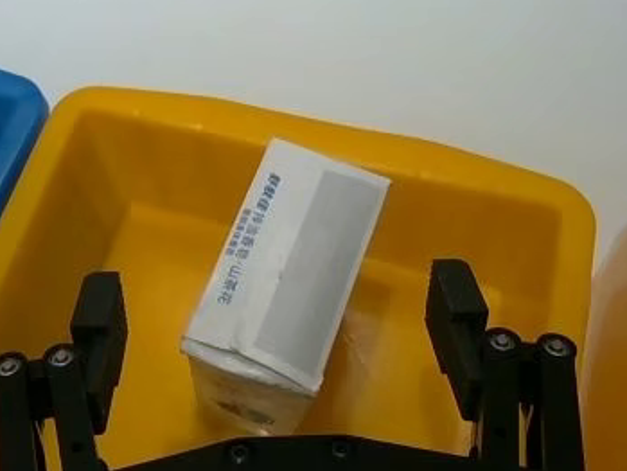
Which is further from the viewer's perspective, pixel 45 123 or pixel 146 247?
pixel 146 247

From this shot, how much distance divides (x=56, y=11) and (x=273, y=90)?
12.0cm

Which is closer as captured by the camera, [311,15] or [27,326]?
[27,326]

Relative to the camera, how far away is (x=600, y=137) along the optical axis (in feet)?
1.051

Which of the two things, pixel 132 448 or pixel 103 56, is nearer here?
pixel 132 448

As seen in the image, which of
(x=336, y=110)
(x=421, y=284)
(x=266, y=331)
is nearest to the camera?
(x=266, y=331)

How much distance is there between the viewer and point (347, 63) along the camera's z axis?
0.331 m

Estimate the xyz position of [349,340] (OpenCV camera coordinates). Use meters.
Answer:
(0.012, 0.037, 0.255)

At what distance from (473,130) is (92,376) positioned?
0.722 ft

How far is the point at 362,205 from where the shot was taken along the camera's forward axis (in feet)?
0.524

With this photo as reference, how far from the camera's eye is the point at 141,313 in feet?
0.871

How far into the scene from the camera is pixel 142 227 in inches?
11.08

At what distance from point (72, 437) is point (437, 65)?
0.253 meters

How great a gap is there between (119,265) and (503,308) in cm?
14.4

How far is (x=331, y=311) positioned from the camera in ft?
0.493

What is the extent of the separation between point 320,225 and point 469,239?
0.099 m

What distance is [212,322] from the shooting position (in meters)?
0.146

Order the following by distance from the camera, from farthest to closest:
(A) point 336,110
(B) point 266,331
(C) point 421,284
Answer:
(A) point 336,110, (C) point 421,284, (B) point 266,331

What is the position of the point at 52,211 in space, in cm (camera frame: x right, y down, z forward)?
(-8.5, -0.8, 22.4)

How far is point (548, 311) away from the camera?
206 mm

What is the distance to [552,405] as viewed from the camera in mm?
147

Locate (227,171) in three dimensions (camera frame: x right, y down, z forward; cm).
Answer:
(-3.1, -2.3, 25.1)

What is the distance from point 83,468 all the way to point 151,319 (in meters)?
0.139
